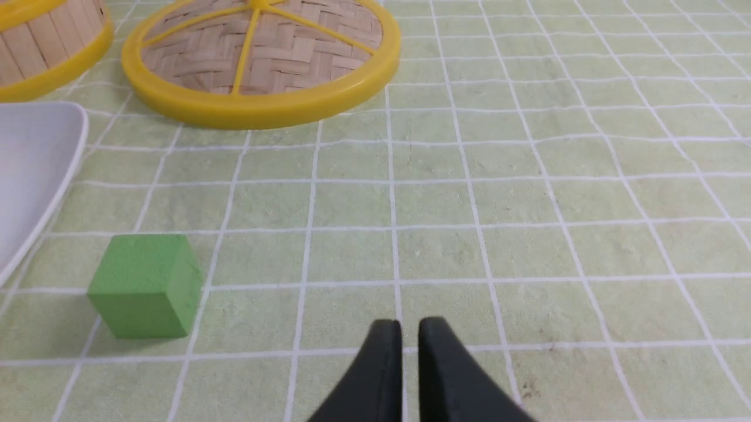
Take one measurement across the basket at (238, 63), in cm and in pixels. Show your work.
Real size: about 20.8 cm
Edge pixels: (123, 64), (397, 64)
Size in pixels = 397 - 123 = 274 px
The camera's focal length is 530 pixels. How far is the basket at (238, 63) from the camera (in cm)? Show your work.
Distance = focal length * real size / size in pixels = 530 * 20.8 / 274 = 40.2 cm
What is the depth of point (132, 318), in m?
0.237
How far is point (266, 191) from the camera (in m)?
0.322
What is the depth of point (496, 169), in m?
0.338
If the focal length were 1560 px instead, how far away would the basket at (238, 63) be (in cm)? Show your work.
Distance = focal length * real size / size in pixels = 1560 * 20.8 / 274 = 118.4 cm
